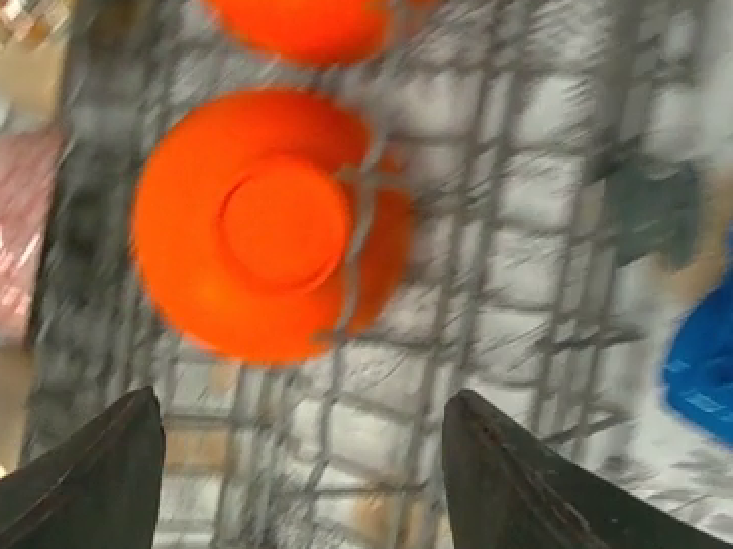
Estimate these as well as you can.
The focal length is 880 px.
Depth-wise, how much farther is point <390, 164> than point <112, 539> (millimeters)? No need to be exact. Return JSON.
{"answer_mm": 228}

For this image, determine the depth of point <406, 124>. Give it in millimeters. No need to be exact. Return JSON.
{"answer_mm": 372}

Figure out the depth difference between point <352, 525> and the closer point <721, 340>
Give it in millimeters. No need to be exact. Return JSON.
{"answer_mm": 118}

i need the depth for point <297, 73>
Give it in millimeters. No need to be exact. Return JSON.
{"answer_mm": 406}

What's the as-the-crow-flies distance from point <297, 73> to point <721, 340> (millimeters)? No need to be exact. Return JSON.
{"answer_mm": 226}

So how far away from us is point <439, 198> in this picture (millimeters)? No need to be exact. Return JSON.
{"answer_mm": 363}

